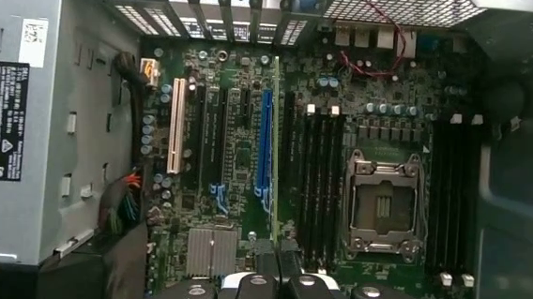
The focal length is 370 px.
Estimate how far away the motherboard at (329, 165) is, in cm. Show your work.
Actual span ≈ 31.1 cm
Edges: (143, 154), (471, 174)
Span in pixels = √((471 - 143)² + (174 - 154)²) = 329 px
Depth = focal length × actual span / span in pixels = 370 × 31.1 / 329 = 35.0 cm
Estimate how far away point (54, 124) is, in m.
0.206
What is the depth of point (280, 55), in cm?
35.1
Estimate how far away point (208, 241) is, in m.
0.335
